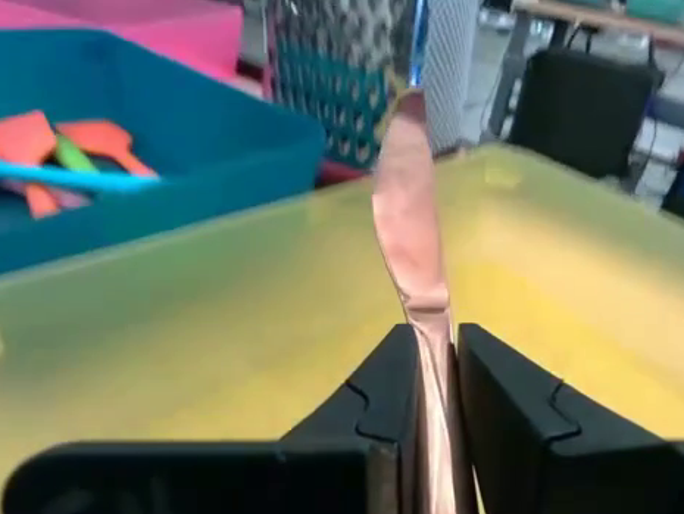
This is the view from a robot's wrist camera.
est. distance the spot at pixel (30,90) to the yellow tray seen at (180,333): 28.5 cm
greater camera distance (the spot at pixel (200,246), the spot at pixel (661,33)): the spot at pixel (661,33)
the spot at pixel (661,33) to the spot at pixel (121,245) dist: 244.4 cm
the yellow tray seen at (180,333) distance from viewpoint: 17.1 cm
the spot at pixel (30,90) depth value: 35.6 cm
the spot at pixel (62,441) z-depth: 15.8 cm
